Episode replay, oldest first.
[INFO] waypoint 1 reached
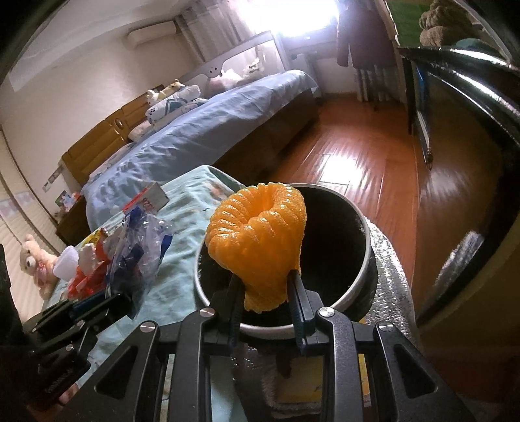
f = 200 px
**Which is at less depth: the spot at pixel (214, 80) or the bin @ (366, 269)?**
bin @ (366, 269)

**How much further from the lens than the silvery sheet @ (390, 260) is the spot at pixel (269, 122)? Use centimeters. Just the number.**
70.7

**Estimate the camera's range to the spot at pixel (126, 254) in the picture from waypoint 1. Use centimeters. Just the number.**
13.4

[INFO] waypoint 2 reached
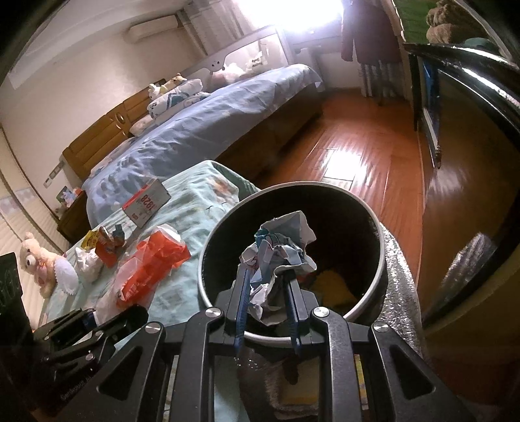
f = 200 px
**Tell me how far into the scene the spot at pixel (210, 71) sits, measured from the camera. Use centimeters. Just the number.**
177.5

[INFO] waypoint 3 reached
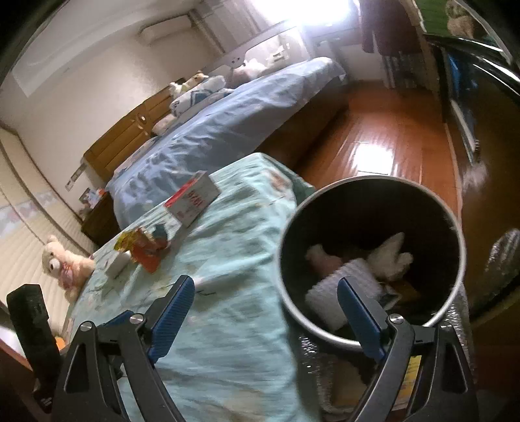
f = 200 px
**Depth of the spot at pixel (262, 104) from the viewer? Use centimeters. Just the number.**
78.2

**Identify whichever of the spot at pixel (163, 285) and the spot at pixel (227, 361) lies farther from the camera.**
spot at pixel (163, 285)

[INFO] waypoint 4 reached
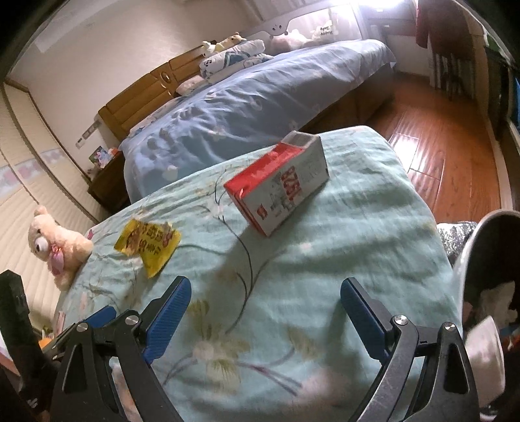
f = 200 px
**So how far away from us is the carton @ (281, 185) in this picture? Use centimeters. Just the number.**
15.0

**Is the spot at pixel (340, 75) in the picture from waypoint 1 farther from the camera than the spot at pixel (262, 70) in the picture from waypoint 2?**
yes

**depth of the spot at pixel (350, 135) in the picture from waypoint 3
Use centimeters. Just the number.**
116.2

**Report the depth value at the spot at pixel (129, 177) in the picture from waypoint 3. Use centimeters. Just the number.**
64.3

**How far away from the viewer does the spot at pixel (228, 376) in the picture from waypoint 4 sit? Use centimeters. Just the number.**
10.4

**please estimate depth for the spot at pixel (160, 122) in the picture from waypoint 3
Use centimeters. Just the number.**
210.2

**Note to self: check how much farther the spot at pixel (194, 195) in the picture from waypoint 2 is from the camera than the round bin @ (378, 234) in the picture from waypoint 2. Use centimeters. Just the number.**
12.3

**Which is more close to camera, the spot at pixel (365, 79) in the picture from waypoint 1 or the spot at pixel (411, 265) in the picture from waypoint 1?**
spot at pixel (411, 265) in the picture from waypoint 1

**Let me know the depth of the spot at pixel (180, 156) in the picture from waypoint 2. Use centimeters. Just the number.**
67.6

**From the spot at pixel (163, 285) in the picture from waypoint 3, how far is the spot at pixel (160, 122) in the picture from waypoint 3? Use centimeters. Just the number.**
261.2

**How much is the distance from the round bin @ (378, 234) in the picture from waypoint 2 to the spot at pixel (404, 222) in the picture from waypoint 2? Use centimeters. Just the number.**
63.8

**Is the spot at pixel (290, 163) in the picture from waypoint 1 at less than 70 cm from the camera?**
no

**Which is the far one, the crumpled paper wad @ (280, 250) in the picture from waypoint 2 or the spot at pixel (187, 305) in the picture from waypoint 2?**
spot at pixel (187, 305) in the picture from waypoint 2

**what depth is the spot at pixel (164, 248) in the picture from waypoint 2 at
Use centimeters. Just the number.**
15.0

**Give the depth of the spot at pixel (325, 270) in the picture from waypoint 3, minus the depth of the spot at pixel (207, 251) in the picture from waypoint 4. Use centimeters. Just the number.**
5.7

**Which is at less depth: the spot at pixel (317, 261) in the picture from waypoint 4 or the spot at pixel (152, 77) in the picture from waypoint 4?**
spot at pixel (317, 261) in the picture from waypoint 4

